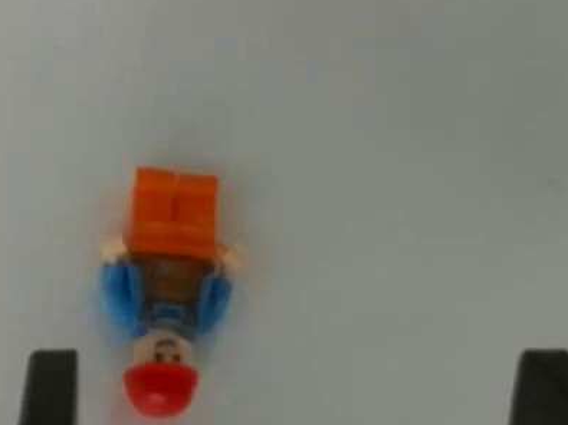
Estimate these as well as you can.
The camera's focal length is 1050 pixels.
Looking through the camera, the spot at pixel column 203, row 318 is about 0.18m away.
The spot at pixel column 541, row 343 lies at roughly 0.21m from the camera.
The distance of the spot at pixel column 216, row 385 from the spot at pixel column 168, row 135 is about 0.05m.
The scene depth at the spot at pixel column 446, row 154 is 0.22m.
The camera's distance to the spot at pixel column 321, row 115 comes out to 0.21m.
